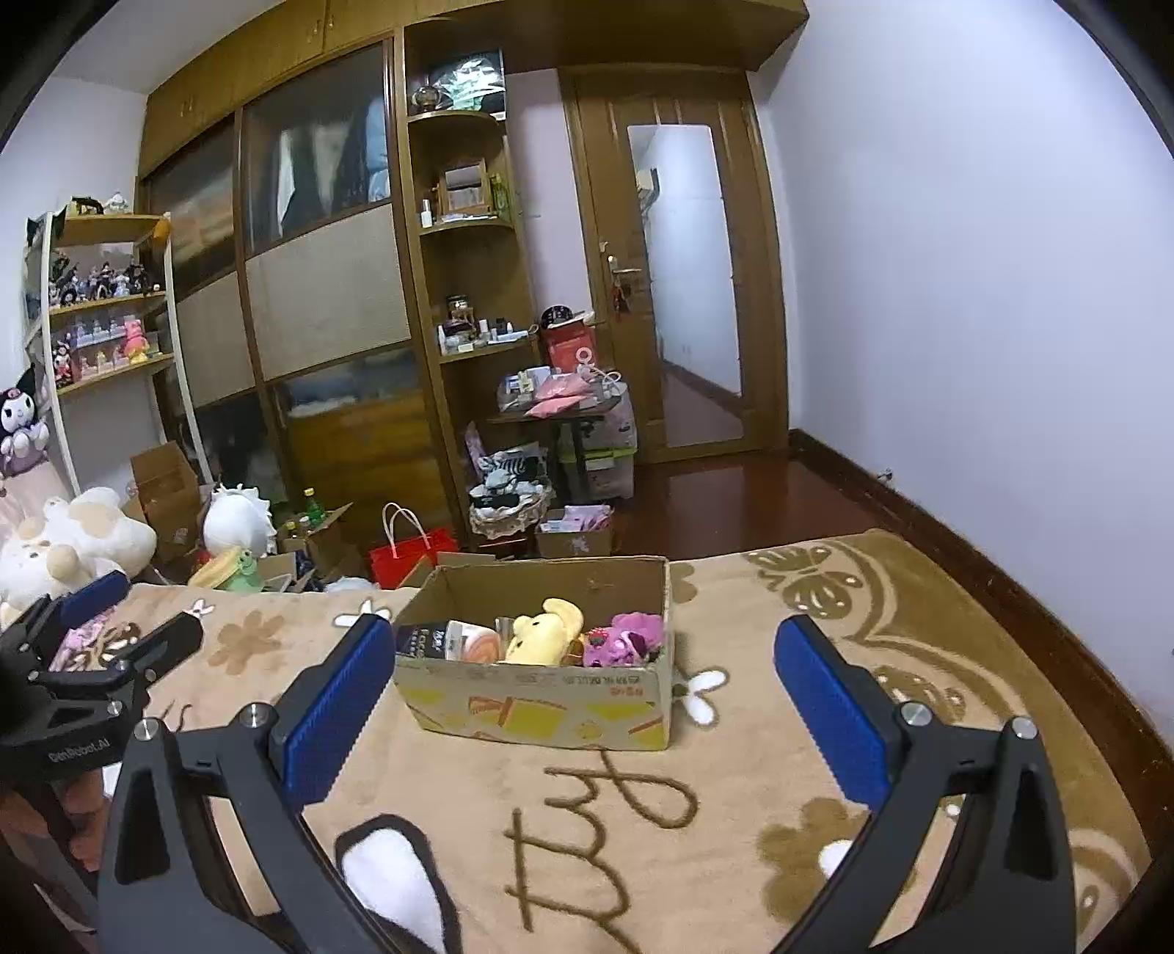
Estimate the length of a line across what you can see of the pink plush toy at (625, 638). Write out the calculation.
True span ≈ 6.4 cm
Endpoints: (584, 640), (663, 638)
Span in pixels = √((663 - 584)² + (640 - 638)²) = 79 px
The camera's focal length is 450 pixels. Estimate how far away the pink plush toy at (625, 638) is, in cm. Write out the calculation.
Depth = focal length · true span / span in pixels = 450 · 6.4 / 79 = 36.5 cm
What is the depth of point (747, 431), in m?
2.183
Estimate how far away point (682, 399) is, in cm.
215.7
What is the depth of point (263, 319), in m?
1.267
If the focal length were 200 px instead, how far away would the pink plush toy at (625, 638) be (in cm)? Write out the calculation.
Depth = focal length · true span / span in pixels = 200 · 6.4 / 79 = 16.2 cm
